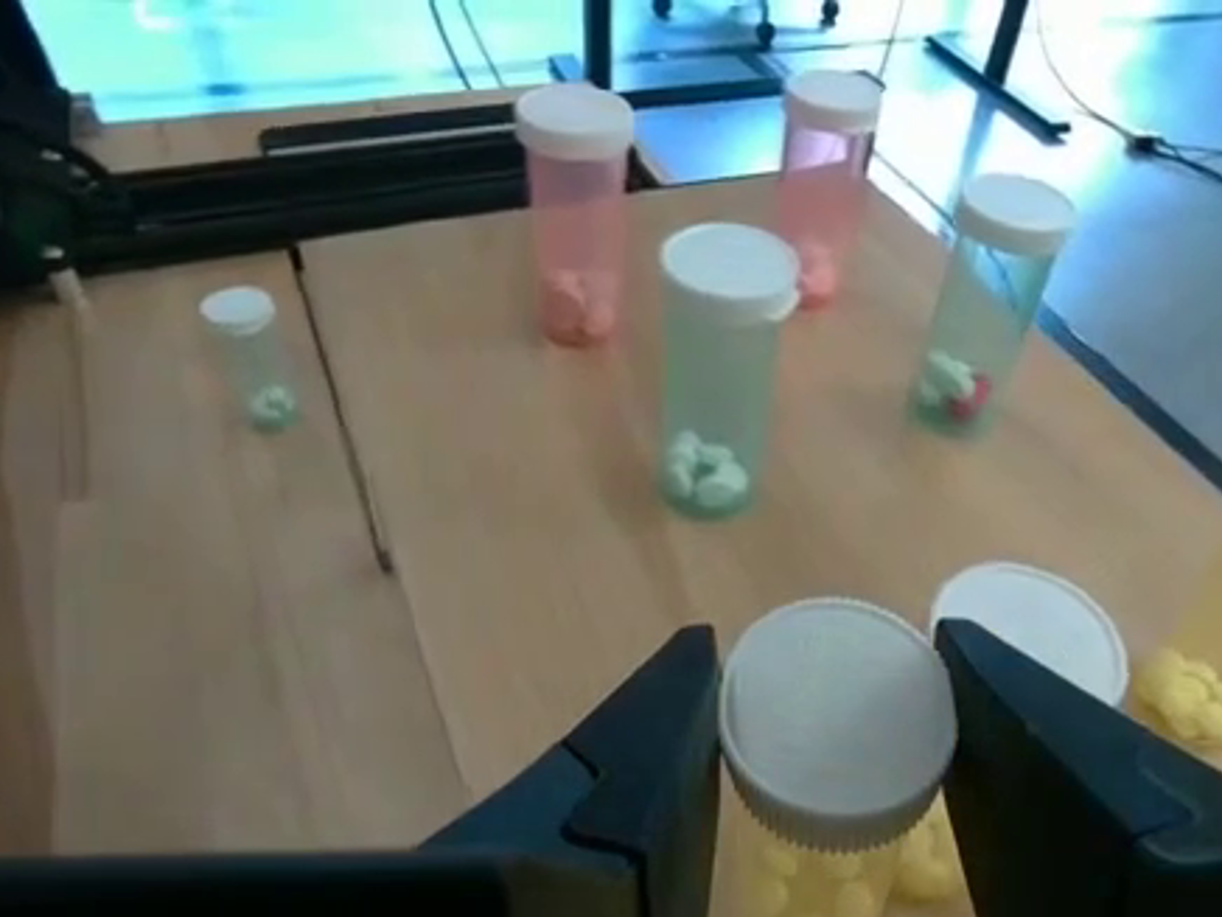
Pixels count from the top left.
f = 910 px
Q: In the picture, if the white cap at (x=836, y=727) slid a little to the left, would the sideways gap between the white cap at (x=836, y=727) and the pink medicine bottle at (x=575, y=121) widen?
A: No
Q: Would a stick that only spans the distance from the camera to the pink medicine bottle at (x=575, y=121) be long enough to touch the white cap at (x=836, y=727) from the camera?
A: Yes
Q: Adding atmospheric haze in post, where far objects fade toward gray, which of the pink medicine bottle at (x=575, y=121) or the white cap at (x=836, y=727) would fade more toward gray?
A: The pink medicine bottle
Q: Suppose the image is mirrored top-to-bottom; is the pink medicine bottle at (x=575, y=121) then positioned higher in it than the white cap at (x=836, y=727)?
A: No
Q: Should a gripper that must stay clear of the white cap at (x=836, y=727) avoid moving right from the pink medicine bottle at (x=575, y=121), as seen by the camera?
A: Yes
